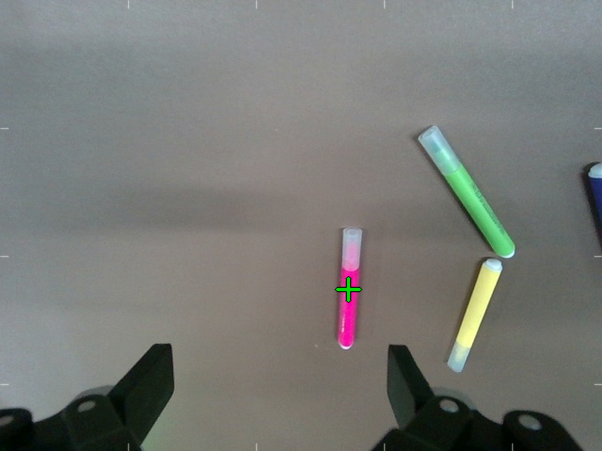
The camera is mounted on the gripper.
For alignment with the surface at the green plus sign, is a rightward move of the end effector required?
Yes
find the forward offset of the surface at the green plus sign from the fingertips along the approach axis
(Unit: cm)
16.7 cm
